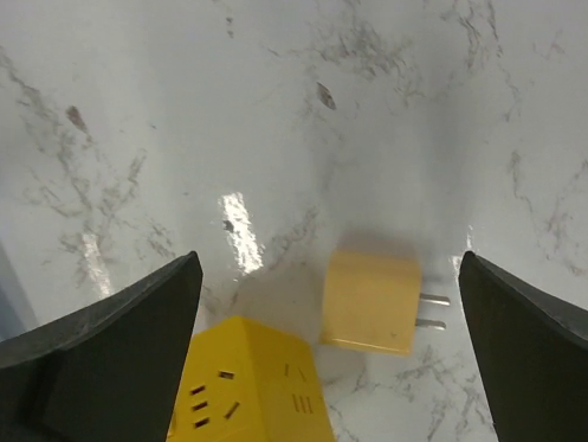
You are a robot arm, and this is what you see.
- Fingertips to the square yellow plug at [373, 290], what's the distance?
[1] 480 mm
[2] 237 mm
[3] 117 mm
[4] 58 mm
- [4]
